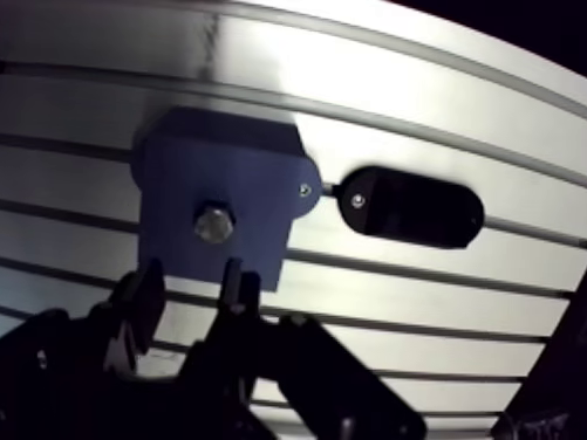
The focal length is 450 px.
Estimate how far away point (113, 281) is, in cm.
31.9
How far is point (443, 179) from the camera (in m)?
0.28
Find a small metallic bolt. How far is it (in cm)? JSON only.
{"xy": [214, 226], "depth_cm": 20.7}
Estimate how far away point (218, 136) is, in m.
0.21
